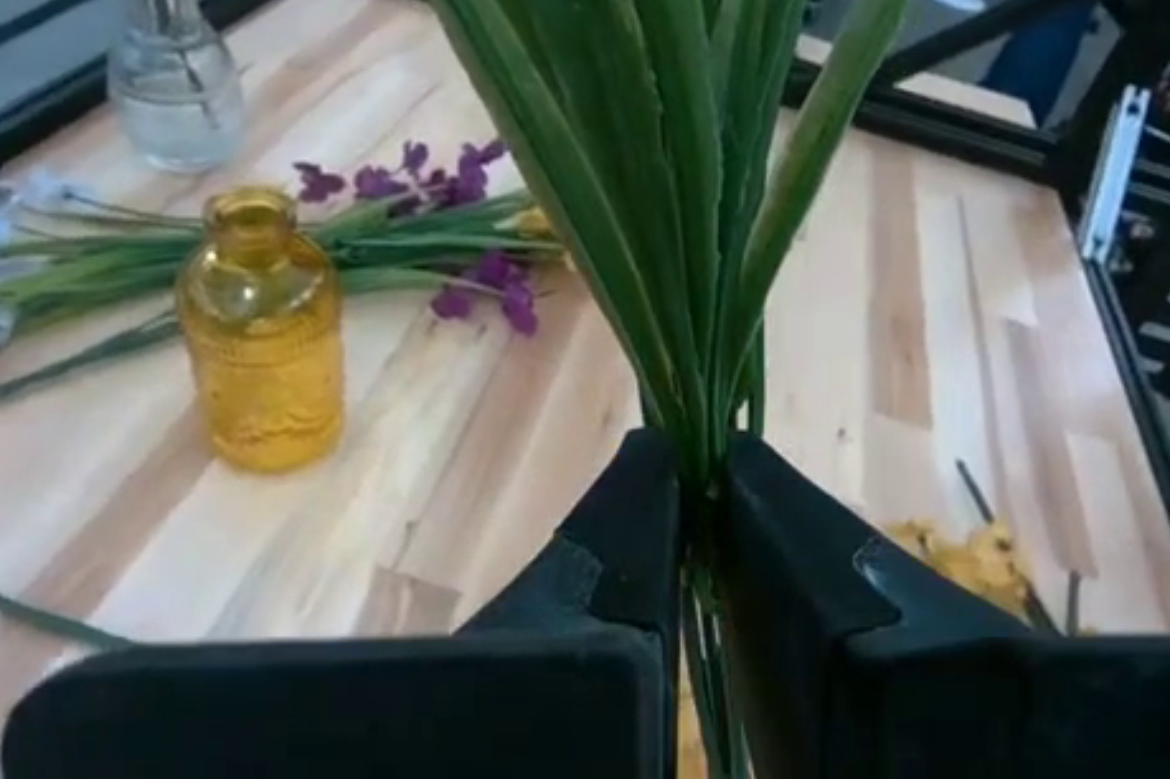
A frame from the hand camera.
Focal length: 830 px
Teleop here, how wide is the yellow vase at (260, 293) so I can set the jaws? 6 cm
